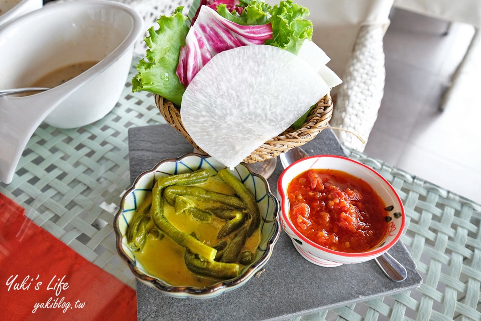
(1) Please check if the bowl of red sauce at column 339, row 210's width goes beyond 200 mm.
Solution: no
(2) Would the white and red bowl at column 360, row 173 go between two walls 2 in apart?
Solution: no
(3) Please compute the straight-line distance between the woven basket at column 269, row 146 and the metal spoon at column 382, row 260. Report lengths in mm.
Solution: 125 mm
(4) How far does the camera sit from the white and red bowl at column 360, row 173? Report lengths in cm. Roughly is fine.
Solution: 39 cm
